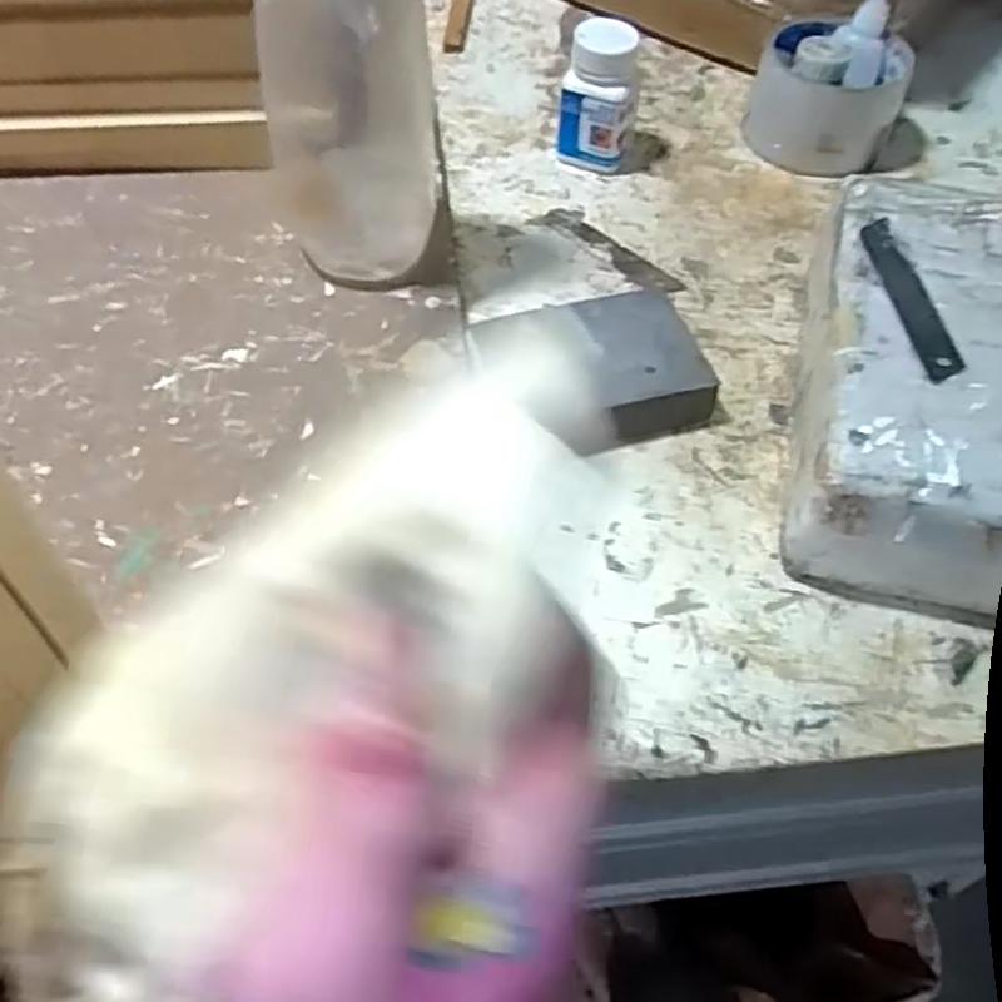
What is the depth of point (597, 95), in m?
0.51
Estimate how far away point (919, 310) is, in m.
0.39
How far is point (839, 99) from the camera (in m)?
0.53
